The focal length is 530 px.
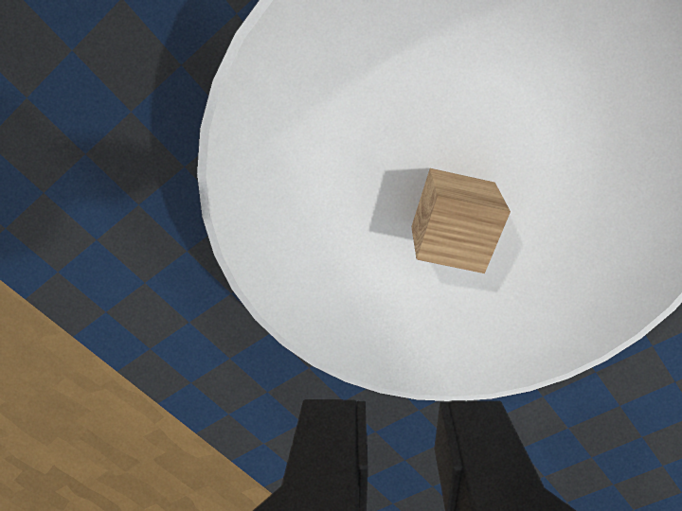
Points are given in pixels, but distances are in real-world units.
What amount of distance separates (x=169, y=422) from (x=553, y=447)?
120.7 cm

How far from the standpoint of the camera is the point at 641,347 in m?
0.265

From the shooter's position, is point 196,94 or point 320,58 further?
point 196,94

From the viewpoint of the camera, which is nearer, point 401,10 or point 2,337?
point 401,10

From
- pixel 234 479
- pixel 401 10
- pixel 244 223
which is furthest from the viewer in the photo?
pixel 234 479

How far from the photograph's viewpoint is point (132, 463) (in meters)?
1.419

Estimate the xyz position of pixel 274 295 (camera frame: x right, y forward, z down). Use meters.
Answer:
(-0.028, 0.222, 0.017)

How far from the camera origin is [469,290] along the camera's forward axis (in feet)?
0.798

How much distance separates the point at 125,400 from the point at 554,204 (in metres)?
1.295

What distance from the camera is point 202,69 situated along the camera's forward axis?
8.11 inches

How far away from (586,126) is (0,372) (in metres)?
1.435

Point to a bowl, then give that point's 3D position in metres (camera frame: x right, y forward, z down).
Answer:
(464,101), at (0.047, 0.204, -0.059)

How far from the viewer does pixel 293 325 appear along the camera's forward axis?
22.6cm

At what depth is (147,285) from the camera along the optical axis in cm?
25.9

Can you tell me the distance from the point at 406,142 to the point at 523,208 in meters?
0.058

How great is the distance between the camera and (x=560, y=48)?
19.0 cm

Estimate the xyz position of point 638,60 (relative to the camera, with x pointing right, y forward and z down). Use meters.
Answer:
(0.102, 0.182, -0.067)

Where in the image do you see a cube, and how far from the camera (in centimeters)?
[458,220], 19.9 centimeters

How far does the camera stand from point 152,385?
0.293m
